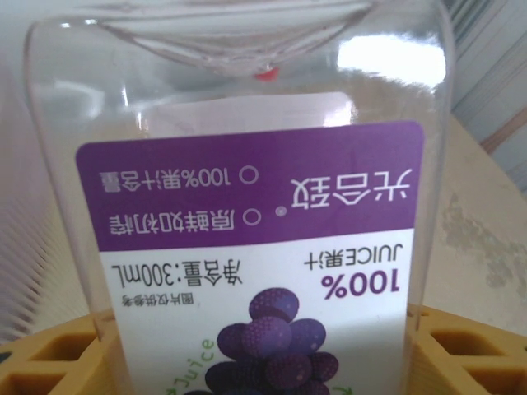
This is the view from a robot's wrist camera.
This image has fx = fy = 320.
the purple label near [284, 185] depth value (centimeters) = 5
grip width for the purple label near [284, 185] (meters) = 0.02
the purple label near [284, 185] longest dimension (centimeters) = 5
